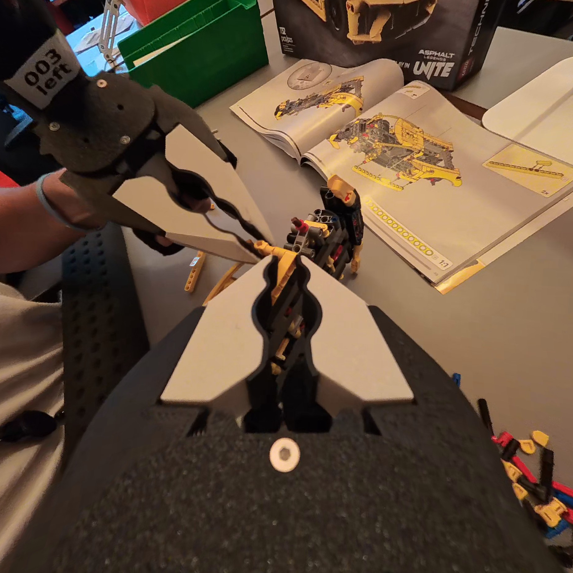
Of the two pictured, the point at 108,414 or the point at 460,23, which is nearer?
the point at 108,414

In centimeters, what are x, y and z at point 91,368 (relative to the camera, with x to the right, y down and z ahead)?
(-21.9, 9.3, 28.3)

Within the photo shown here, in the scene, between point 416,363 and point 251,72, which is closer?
point 416,363

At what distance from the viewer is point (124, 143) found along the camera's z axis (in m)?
0.156

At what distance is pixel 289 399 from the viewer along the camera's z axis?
217 mm

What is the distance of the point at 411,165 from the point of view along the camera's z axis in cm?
30.2

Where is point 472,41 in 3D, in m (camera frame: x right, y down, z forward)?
(0.230, -0.304, 0.302)

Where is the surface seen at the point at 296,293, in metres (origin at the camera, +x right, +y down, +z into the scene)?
(0.006, 0.005, 0.165)

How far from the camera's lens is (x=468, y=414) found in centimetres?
6.0

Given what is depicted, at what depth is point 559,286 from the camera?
21.0 cm

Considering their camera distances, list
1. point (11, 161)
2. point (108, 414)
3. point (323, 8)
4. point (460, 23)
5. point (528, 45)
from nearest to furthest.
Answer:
point (108, 414), point (460, 23), point (528, 45), point (323, 8), point (11, 161)

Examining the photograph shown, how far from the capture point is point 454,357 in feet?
0.687

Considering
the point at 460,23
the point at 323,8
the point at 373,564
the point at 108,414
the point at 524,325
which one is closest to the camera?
the point at 373,564

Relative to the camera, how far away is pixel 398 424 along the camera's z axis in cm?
5.8

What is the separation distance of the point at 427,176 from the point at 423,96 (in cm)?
12.4

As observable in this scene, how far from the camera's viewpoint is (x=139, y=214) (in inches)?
6.10

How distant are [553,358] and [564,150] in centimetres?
22.9

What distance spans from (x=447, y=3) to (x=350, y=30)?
0.507ft

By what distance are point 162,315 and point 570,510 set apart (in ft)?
1.254

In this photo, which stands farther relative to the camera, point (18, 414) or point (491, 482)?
point (18, 414)

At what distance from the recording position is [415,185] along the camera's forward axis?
29.2 cm

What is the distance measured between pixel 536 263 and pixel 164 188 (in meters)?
0.314

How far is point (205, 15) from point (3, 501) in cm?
88.4
